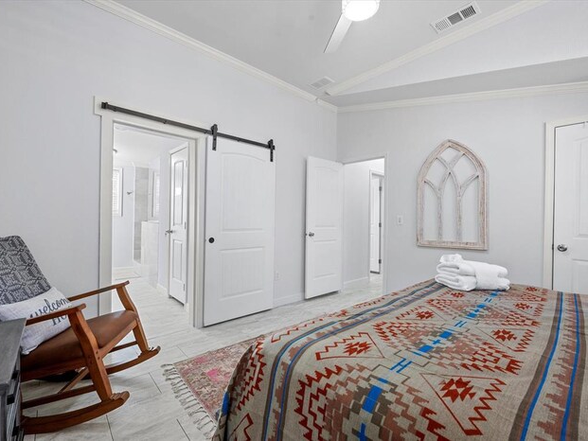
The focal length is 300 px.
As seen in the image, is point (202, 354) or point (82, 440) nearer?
point (82, 440)

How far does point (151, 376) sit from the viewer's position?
2124 millimetres

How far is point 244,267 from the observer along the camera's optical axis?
342 centimetres

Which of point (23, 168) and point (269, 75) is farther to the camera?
point (269, 75)

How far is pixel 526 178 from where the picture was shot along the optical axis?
3.15 meters

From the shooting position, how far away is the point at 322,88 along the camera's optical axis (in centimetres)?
394

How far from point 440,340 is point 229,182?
8.73 feet

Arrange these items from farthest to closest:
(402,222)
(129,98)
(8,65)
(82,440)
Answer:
1. (402,222)
2. (129,98)
3. (8,65)
4. (82,440)

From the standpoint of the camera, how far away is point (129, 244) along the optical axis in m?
6.60

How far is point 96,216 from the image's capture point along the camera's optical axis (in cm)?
241

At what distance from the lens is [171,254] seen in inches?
160

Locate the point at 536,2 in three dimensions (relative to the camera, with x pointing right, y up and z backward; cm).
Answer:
(207, 186, -258)

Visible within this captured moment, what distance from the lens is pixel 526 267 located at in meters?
3.15

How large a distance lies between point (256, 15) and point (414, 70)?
5.79 feet

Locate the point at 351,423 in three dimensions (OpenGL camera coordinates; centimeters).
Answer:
(15, -53, -78)

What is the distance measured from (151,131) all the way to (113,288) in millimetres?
1433

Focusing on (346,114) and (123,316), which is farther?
(346,114)

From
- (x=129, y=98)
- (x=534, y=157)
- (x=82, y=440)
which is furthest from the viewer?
(x=534, y=157)

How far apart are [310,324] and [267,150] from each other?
2736 mm

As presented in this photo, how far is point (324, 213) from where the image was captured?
169 inches

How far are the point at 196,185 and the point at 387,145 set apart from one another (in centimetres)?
256

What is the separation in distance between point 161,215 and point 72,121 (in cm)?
228

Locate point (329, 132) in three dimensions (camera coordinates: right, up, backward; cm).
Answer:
(52, 133, -451)
